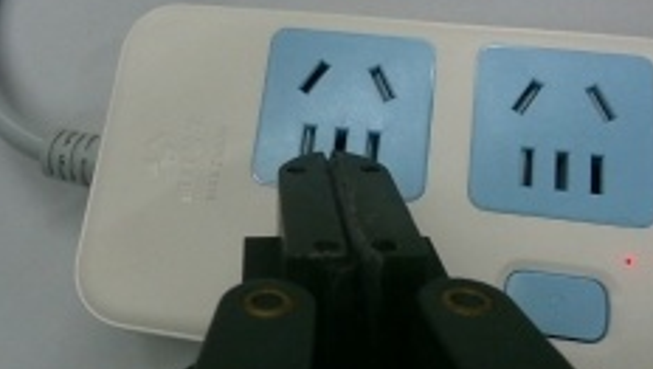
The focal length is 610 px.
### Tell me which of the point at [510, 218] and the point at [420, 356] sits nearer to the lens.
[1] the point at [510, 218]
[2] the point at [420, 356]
2

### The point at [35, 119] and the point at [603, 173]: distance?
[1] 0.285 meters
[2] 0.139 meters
2

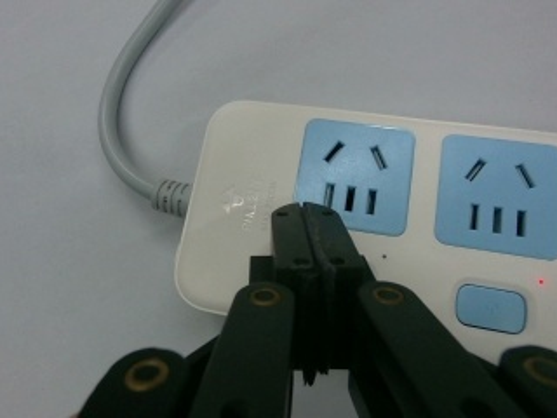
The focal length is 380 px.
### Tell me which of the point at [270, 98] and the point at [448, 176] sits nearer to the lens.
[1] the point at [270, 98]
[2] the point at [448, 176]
2

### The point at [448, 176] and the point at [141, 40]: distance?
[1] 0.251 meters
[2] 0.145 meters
2

